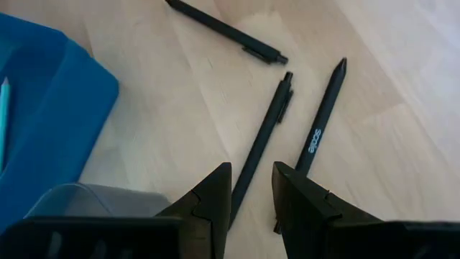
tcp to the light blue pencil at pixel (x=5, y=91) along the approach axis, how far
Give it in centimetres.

Approx. 15.7 centimetres.

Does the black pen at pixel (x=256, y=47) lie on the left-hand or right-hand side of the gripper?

The answer is right.

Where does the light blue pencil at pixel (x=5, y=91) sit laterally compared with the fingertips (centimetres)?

Just about 26.1 centimetres to the left.

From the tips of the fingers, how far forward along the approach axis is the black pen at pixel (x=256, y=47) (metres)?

About 0.119 metres.

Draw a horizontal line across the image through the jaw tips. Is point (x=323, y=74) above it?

Yes.

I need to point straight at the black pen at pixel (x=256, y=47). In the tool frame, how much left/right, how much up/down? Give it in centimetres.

Move 1.0 centimetres to the right and 5.5 centimetres up.

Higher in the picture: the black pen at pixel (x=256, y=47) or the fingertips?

The black pen at pixel (x=256, y=47) is higher in the picture.

